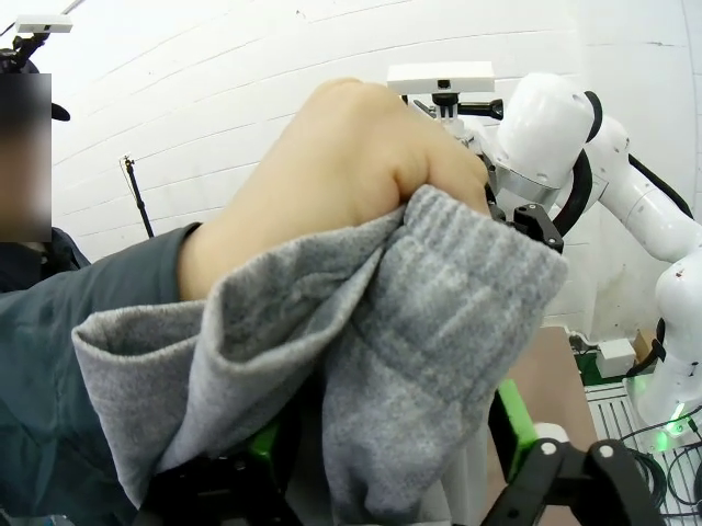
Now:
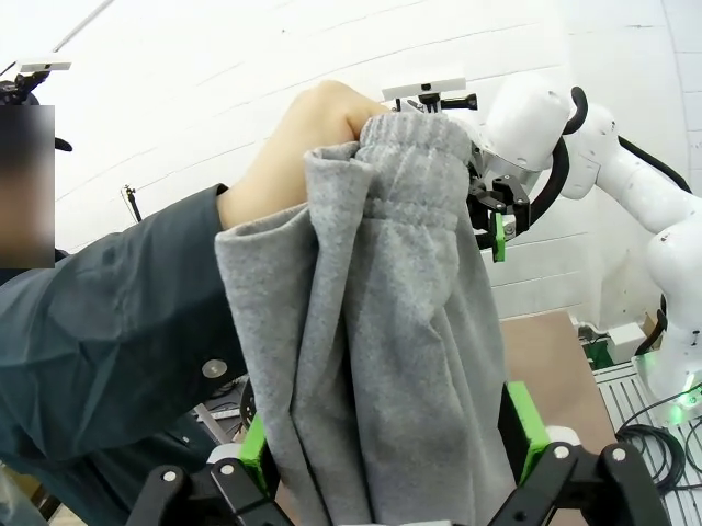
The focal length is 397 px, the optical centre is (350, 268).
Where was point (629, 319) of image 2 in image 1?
[620, 333]
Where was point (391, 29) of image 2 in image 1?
[408, 20]
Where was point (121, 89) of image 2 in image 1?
[126, 58]
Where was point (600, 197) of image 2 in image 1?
[603, 213]
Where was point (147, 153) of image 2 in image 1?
[148, 126]
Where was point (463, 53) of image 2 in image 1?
[479, 51]
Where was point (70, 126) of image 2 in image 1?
[72, 93]
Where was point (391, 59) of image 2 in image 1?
[405, 51]
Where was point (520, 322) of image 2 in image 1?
hidden
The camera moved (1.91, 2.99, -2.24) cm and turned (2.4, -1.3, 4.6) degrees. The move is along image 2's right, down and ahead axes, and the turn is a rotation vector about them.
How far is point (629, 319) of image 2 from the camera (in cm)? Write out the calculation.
Match in image 1: (620, 333)
Lens distortion: too large to triangulate
Estimated depth ≈ 161.0 cm
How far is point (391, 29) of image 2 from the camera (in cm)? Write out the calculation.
Match in image 1: (408, 20)
Lens distortion: too large to triangulate
Estimated depth ≈ 143.1 cm
